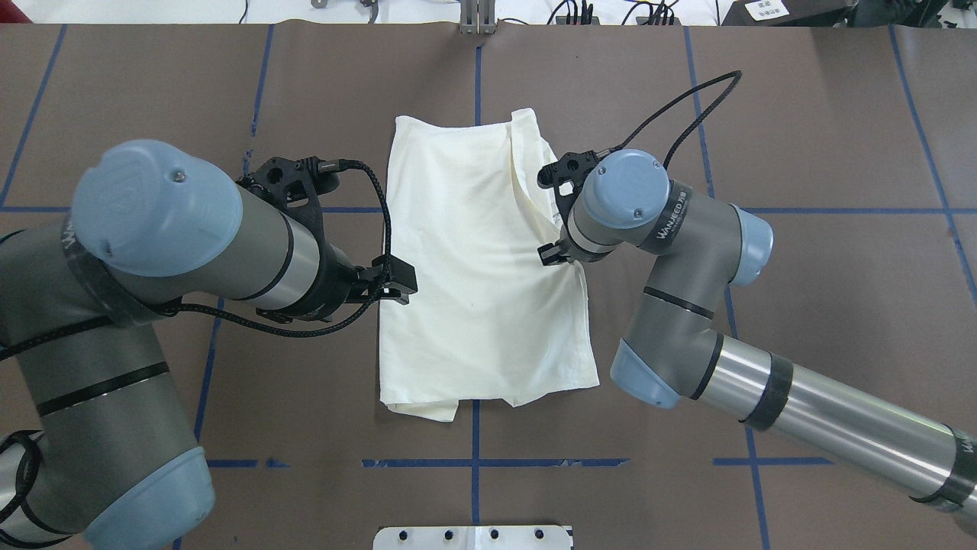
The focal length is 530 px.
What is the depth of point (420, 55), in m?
1.020
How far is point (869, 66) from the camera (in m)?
1.018
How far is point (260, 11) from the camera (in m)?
1.190
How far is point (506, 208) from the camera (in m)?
0.888
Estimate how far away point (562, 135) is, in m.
0.952
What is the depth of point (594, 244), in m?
0.619
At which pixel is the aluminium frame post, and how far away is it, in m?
(476, 17), 0.991 m
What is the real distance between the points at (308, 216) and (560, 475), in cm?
51.9
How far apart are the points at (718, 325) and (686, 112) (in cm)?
40.3
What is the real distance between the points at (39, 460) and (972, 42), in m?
1.508
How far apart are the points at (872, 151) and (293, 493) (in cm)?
110.1
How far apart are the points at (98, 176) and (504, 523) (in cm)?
62.9
